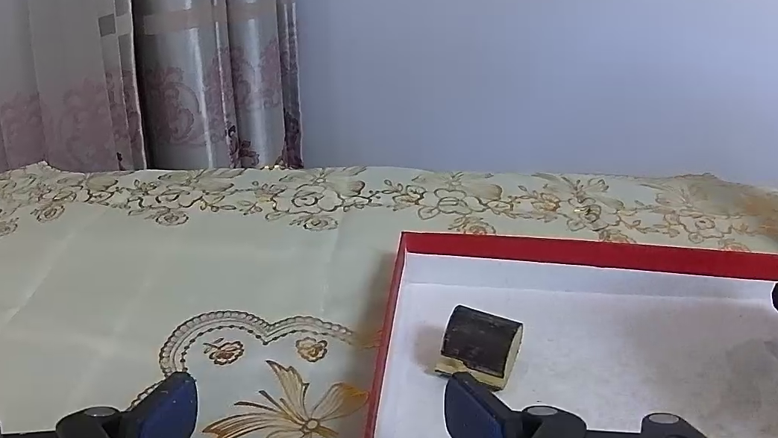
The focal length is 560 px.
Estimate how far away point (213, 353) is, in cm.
29.8
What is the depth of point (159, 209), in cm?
45.6
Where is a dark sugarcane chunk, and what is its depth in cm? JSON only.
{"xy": [482, 343], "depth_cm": 25.0}
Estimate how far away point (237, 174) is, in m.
0.536
